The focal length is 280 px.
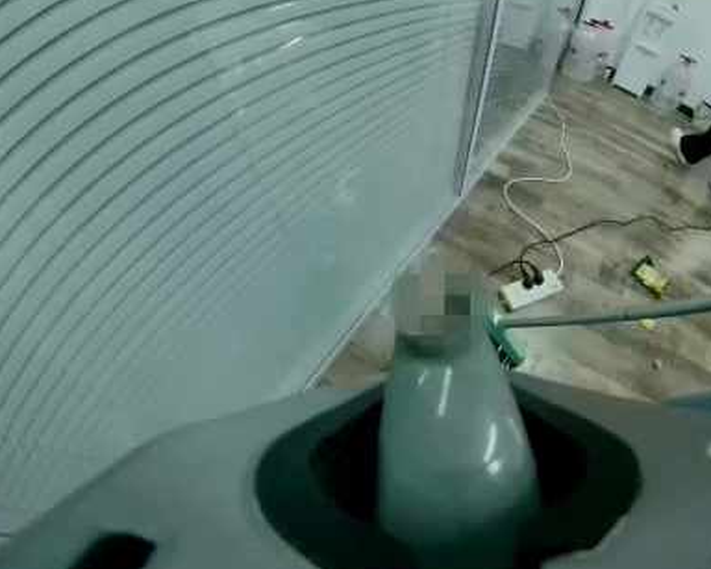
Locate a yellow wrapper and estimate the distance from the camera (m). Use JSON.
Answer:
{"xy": [647, 271], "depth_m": 0.649}

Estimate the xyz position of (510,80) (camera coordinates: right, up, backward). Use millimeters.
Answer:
(528, 739, -729)

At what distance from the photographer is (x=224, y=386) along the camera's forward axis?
503 millimetres

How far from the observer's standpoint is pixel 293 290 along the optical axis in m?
0.518

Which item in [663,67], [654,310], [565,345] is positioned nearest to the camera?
[654,310]

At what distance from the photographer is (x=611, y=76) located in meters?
1.321

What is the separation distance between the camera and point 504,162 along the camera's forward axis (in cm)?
102.8

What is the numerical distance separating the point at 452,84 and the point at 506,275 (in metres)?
0.588

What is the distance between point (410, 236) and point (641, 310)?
2.130ft

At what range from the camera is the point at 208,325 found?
15.78 inches

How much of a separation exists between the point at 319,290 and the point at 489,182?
843 millimetres

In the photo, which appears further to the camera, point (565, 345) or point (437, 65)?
point (565, 345)

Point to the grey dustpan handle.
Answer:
(447, 443)

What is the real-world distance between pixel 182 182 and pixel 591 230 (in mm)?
1189

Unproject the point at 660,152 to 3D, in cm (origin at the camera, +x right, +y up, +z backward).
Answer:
(179.1, 74.3, -90.0)

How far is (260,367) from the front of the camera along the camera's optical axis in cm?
56.5

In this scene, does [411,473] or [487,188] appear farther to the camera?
[487,188]

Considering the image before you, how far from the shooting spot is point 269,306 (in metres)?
0.491

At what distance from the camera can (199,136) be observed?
243 mm
